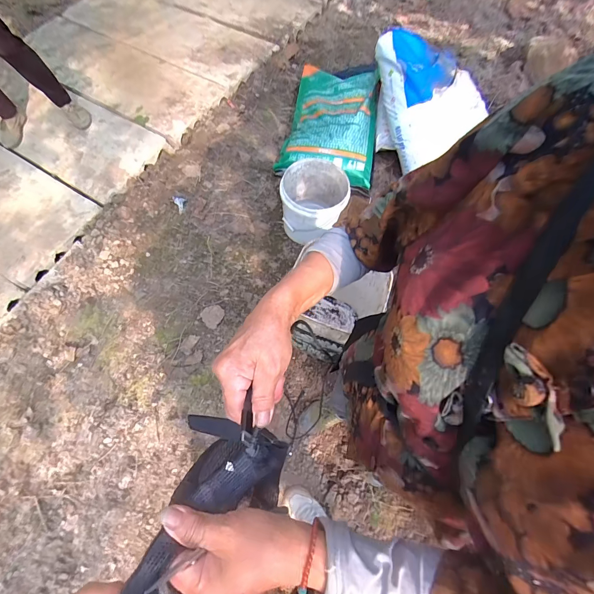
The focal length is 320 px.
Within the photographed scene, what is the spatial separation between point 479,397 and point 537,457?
0.05m

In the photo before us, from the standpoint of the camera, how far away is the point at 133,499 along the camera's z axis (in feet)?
3.50

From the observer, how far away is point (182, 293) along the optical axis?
134.5 centimetres

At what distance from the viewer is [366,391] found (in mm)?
429

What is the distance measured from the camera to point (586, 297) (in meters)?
0.17

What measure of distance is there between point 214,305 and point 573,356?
3.996 ft

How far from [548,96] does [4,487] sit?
163.4 cm

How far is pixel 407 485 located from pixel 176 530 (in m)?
0.25

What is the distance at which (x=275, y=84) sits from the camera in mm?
1796

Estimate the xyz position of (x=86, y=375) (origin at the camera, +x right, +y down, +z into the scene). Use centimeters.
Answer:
(-81.8, 30.3, 123.0)

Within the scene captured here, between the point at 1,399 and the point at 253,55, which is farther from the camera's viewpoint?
the point at 253,55

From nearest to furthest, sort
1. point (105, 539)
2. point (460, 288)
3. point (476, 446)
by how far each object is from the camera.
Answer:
1. point (460, 288)
2. point (476, 446)
3. point (105, 539)

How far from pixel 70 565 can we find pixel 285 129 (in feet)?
6.46

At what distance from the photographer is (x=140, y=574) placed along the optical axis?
9.34 inches

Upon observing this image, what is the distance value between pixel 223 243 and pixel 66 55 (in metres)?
1.50

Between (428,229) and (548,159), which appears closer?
(548,159)

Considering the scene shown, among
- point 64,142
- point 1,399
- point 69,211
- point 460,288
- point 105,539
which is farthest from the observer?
point 64,142

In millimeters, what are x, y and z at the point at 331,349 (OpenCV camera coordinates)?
(113, 174, 1077)

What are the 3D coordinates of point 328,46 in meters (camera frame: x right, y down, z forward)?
(0.202, -1.642, 2.095)

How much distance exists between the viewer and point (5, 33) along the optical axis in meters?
1.22

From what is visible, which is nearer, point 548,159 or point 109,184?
point 548,159

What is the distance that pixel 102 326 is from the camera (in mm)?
1307

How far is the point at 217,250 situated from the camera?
1412 mm
